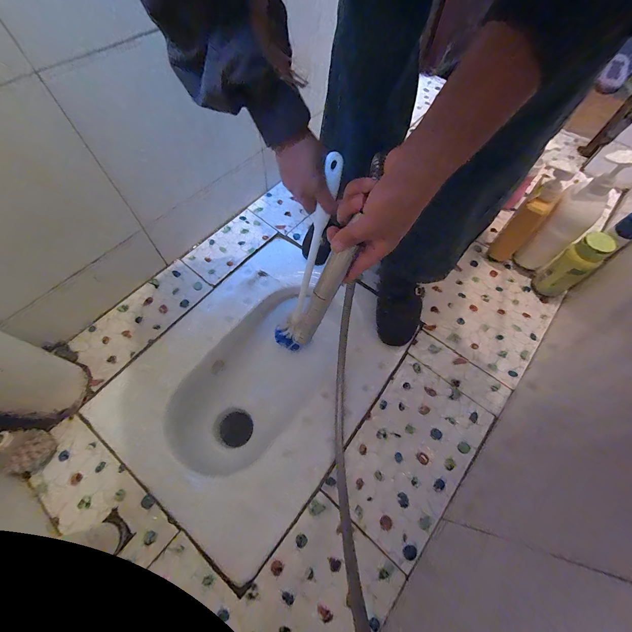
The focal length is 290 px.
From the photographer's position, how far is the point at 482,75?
8.35 inches

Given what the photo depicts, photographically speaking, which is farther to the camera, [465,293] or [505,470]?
[465,293]

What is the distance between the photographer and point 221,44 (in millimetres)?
274

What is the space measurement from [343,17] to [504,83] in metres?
0.277

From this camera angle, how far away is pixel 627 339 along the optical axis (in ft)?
1.172

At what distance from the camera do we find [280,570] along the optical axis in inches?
16.62

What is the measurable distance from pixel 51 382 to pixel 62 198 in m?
0.313

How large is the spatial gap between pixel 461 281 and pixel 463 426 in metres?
0.322

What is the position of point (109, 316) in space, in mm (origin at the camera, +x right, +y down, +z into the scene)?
(-428, 2, 595)

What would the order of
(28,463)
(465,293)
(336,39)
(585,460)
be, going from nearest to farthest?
(585,460) → (336,39) → (28,463) → (465,293)

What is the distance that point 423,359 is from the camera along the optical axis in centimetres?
58.0

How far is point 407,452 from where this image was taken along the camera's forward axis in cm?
49.7

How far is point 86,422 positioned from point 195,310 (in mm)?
273

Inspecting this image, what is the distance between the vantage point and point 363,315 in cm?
59.4

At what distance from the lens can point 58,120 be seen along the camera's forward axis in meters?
0.372

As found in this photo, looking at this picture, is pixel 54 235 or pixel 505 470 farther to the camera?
pixel 54 235

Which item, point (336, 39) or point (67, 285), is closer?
point (336, 39)

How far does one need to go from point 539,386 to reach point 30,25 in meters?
0.825

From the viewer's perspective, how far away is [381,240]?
266 millimetres

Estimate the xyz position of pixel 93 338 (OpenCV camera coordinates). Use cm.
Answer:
(-44.5, 4.4, 57.2)

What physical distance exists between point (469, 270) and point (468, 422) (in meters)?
0.346

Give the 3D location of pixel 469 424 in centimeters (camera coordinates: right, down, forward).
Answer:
(28.1, 19.8, 52.4)

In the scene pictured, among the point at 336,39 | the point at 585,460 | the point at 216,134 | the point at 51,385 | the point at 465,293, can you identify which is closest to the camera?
the point at 585,460
